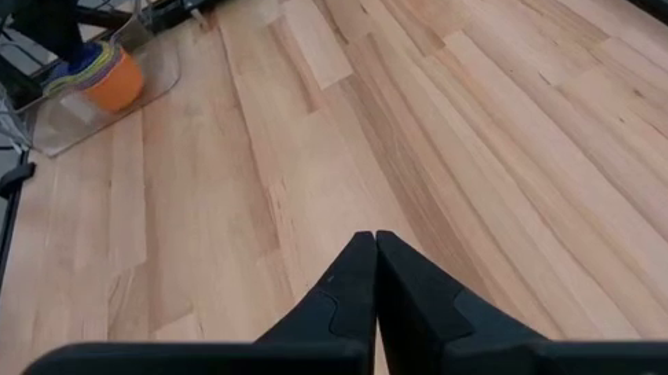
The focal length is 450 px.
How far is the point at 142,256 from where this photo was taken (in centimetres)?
46.1

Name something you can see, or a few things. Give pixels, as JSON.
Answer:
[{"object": "clear basket", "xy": [85, 121]}]

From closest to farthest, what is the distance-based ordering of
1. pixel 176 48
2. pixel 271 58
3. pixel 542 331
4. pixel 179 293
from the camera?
pixel 542 331
pixel 179 293
pixel 271 58
pixel 176 48

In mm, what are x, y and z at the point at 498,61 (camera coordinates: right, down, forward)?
(158, -122, 426)

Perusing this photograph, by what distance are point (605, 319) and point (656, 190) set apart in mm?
103

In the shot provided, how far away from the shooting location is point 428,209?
0.370m

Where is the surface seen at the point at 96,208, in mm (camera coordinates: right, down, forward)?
(-279, 24, 529)

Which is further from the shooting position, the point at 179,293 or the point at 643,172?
the point at 179,293

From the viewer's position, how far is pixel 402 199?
0.384m

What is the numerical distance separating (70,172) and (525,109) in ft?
1.816

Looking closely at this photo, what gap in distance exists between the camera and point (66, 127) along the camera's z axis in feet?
2.069

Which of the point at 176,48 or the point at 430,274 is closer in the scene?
the point at 430,274

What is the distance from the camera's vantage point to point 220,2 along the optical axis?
68.9 centimetres

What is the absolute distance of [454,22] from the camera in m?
0.477

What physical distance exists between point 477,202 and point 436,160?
5.6 cm

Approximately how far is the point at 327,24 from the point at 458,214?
321 millimetres

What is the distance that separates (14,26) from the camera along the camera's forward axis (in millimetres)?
534

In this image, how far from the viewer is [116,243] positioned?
0.483m
